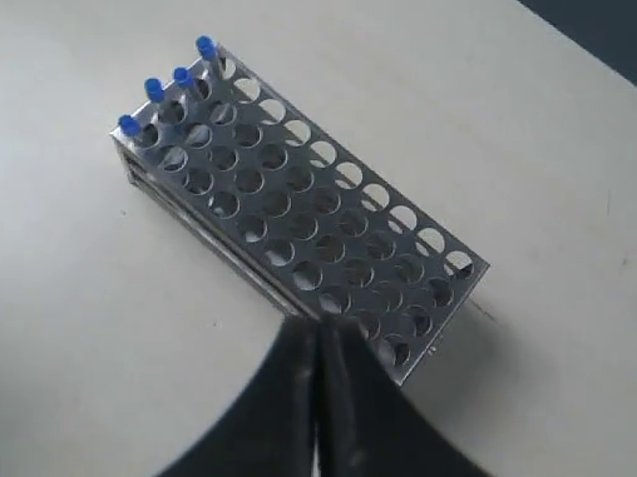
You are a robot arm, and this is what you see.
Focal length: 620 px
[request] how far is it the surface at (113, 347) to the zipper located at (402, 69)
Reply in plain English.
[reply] This photo doesn't show any zipper.
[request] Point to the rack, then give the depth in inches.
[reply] (301, 208), 17.6 inches
